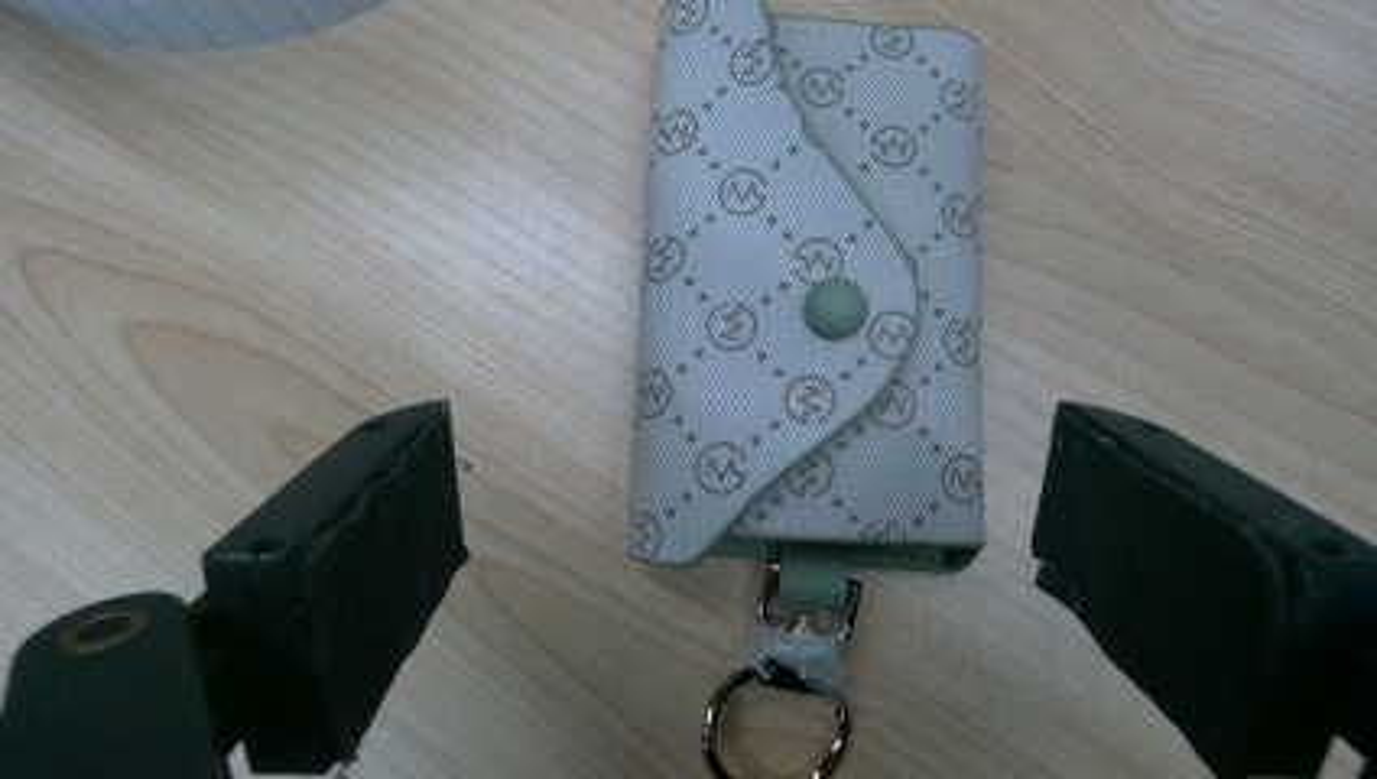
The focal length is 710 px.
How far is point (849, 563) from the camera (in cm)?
13.6
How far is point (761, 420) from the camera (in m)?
0.118
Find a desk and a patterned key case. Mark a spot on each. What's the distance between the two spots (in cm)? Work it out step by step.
Desk: at (245, 326), depth ≈ 14.6 cm
Patterned key case: at (813, 293), depth ≈ 12.0 cm
Gap across the image ≈ 11.4 cm
Depth gap = 14.6 − 12.0 = 2.6 cm
Distance = √(gap across the image² + depth gap²) = √(11.4² + 2.6²) = 11.7 cm
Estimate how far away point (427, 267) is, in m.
0.148
